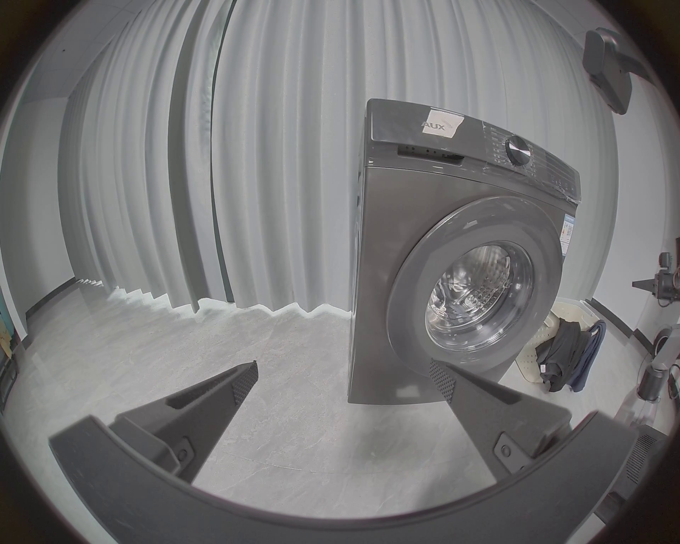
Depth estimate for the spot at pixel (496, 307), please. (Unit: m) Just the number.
0.445
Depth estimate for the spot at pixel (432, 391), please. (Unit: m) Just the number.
0.515
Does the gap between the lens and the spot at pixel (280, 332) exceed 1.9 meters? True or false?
False.
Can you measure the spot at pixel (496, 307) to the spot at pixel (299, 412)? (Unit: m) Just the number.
0.733
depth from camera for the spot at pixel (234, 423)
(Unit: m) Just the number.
0.465
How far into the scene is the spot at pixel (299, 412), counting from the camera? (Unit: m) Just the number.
0.541
